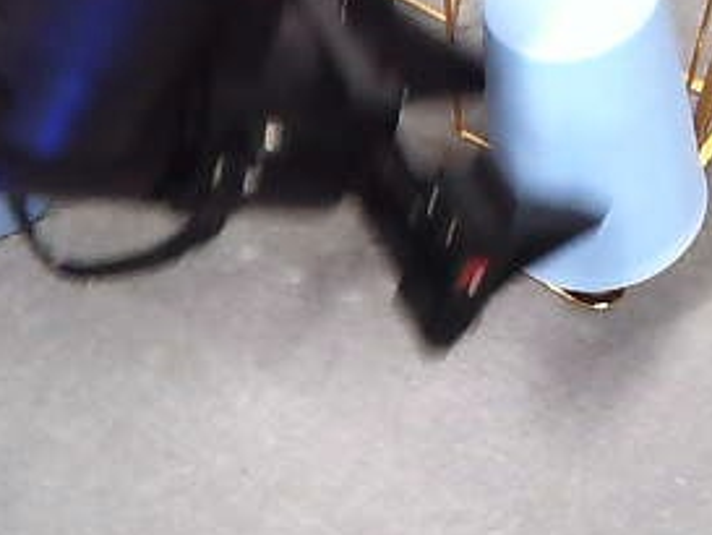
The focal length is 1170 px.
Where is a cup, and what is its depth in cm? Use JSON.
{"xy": [601, 92], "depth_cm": 36.6}
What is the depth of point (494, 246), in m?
0.342
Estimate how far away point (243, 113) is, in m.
0.296
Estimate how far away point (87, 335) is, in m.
0.478
